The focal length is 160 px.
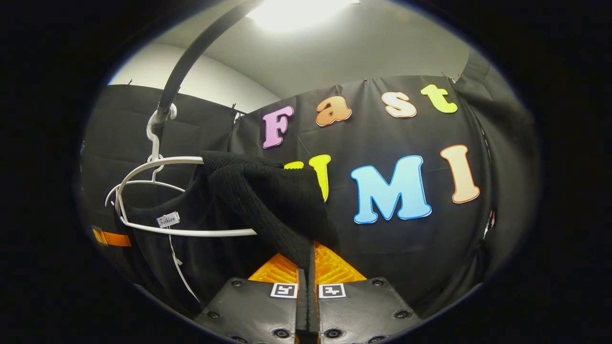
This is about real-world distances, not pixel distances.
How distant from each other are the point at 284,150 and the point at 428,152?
0.81 metres

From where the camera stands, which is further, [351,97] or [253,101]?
[253,101]

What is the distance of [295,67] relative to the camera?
164.0cm

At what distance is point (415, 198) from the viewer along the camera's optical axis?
1.721 feet

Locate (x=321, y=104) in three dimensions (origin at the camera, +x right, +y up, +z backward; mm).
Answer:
(92, 524, -890)

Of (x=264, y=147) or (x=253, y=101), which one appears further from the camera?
(x=253, y=101)

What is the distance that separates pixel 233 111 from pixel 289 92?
4.413 ft

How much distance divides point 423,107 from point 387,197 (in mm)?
610

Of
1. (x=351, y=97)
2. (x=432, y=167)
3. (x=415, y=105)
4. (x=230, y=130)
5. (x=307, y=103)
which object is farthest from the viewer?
(x=230, y=130)

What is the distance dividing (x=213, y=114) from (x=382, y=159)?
1.40 meters

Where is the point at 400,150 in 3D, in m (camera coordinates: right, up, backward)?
(0.432, 0.134, -0.610)

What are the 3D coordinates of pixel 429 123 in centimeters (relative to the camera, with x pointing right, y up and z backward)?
(62.3, 30.5, -55.1)

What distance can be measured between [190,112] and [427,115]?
5.690ft

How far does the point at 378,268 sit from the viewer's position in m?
0.53

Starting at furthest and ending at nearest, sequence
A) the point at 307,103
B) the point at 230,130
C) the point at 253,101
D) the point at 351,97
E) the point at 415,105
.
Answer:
the point at 253,101
the point at 230,130
the point at 307,103
the point at 351,97
the point at 415,105

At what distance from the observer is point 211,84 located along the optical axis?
1365 millimetres

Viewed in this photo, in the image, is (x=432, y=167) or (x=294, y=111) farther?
(x=294, y=111)

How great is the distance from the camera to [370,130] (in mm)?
706

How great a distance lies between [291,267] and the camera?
0.306ft

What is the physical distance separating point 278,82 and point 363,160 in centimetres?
215.7

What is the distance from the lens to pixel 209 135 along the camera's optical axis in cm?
105.5

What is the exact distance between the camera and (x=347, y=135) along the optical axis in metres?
0.76

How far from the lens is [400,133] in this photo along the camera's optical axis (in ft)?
2.05
